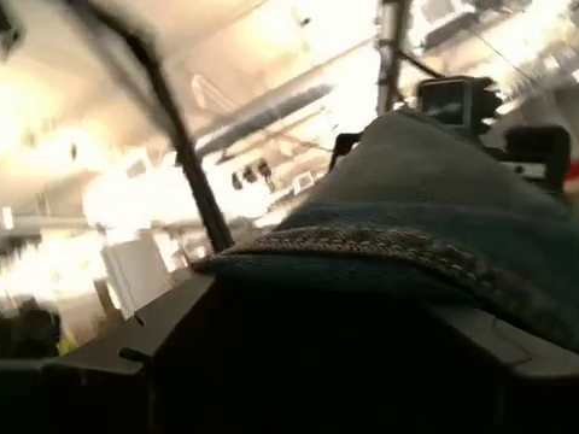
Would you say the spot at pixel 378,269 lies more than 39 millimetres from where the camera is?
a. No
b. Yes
b

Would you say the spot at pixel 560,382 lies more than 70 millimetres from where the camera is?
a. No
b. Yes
a

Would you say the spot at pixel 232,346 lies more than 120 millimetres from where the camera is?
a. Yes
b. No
b

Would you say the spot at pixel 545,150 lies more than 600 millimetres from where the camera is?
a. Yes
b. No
b

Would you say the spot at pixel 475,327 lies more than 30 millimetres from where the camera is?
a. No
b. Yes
b

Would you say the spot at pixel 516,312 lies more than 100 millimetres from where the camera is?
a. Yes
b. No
b

